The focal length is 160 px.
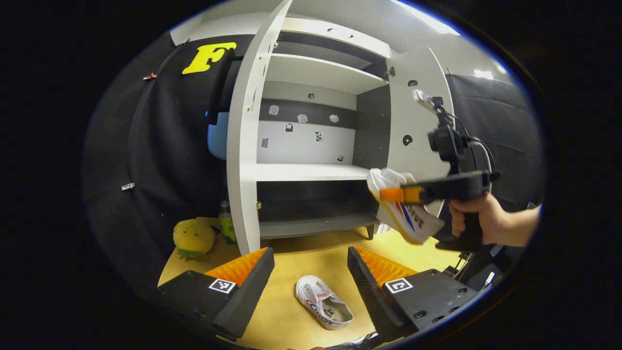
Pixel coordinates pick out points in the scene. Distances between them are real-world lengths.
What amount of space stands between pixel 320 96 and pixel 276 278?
83.4 cm

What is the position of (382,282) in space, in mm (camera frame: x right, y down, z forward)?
(49, 82, 73)

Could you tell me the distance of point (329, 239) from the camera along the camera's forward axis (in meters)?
0.587

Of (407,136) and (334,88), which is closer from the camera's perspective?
(407,136)

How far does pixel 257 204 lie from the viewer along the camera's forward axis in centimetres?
39.0

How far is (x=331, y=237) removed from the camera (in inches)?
23.68

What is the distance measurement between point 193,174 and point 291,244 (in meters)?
0.597

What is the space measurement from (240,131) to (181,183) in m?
0.738

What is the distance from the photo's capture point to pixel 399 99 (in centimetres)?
41.6

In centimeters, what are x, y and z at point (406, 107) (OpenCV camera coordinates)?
(31.8, -25.9, 39.4)

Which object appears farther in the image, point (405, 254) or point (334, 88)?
point (334, 88)

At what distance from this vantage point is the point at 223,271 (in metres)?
0.085

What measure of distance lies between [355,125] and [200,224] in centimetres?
84.9

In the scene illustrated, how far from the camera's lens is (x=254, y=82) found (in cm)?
18.0

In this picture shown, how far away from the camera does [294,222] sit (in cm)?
50.2

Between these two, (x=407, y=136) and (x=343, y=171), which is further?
(x=343, y=171)

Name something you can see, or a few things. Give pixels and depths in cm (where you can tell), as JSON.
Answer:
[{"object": "cabinet", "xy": [311, 171]}, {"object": "green bottle", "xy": [226, 225], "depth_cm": 46.5}, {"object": "yellow plush toy", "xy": [193, 236], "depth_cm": 38.7}, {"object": "white shoe", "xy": [405, 211]}]

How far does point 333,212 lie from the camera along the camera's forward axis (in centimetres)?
59.5
